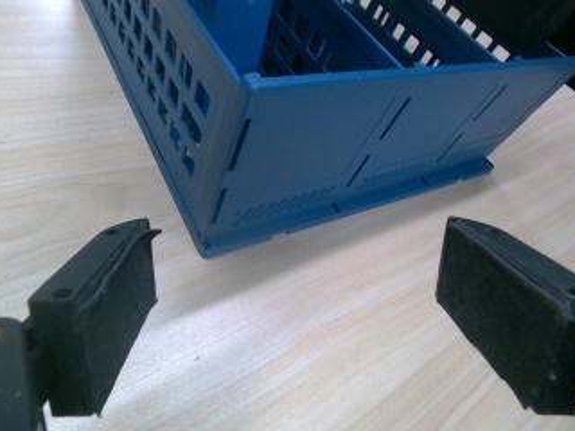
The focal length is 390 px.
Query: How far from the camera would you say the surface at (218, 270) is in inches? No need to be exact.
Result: About 7 inches.
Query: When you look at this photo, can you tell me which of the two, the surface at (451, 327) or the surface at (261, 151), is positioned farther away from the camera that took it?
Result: The surface at (451, 327).
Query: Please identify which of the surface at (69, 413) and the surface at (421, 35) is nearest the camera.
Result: The surface at (69, 413).
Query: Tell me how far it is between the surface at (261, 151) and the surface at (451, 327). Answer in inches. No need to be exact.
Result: About 6 inches.
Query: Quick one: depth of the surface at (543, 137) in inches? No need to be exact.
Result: About 16 inches.
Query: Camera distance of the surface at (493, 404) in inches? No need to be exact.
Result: About 8 inches.
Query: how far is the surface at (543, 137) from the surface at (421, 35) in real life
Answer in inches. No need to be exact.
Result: About 9 inches.
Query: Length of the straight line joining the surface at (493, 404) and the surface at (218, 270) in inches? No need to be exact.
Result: About 6 inches.
